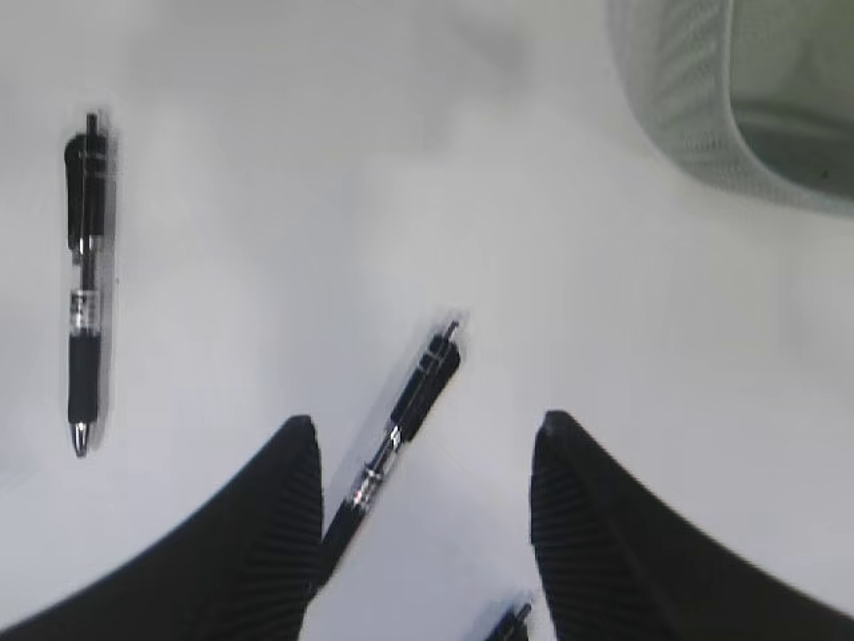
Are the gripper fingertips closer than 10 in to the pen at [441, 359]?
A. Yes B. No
A.
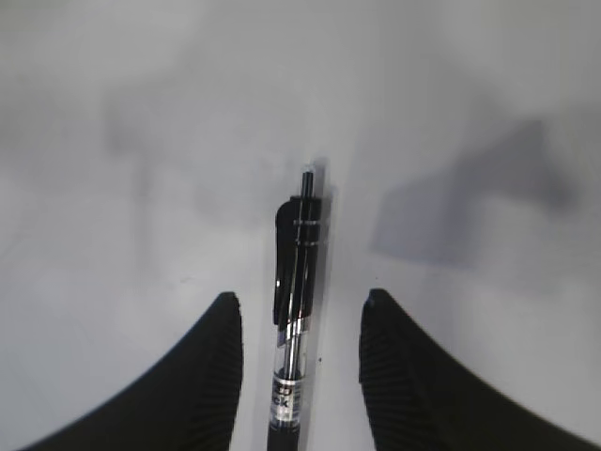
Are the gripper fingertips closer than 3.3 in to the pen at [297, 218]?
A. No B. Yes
B.
